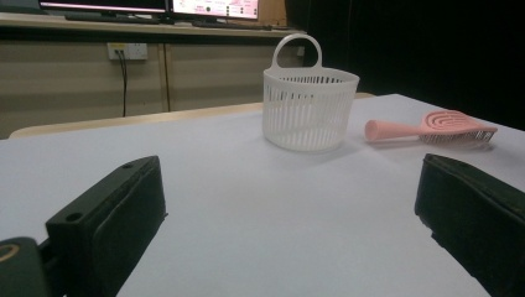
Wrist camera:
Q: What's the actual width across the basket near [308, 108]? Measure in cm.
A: 11.9 cm
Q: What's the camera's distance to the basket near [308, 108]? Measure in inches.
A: 12.9 in
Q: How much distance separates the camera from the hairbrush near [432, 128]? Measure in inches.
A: 16.4 in
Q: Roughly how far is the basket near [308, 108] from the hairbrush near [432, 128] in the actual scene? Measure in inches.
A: 8.9 in
